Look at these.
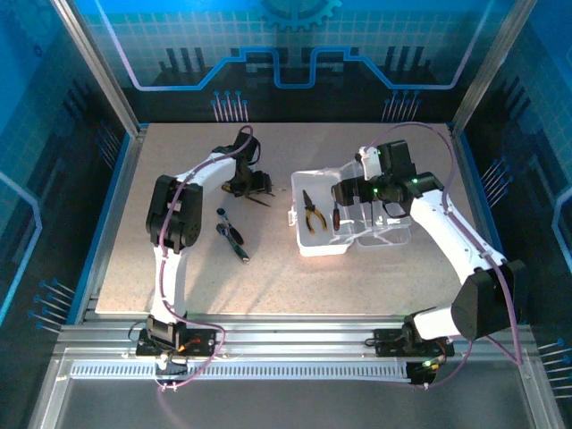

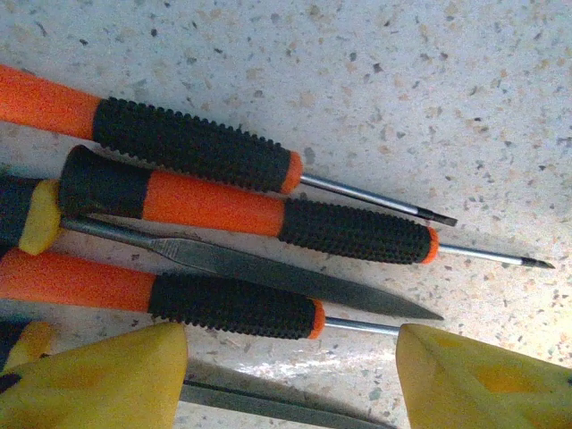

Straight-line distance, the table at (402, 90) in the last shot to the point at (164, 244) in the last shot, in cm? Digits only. 7.6
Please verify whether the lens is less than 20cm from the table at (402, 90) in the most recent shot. yes
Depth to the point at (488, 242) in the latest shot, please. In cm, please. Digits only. 11.3
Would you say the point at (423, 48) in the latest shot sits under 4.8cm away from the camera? no
